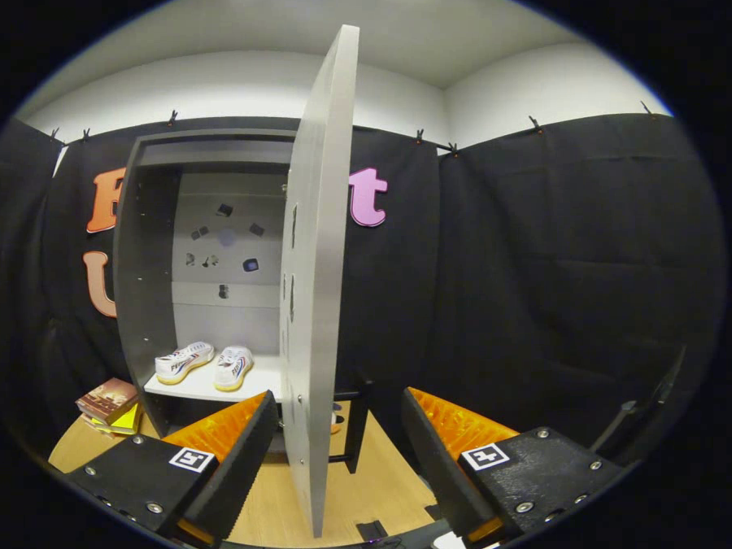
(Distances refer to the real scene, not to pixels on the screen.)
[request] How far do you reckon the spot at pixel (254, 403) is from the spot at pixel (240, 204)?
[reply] About 69.3 cm
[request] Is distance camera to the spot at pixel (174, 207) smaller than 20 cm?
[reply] No
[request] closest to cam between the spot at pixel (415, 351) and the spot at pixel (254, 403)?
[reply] The spot at pixel (254, 403)
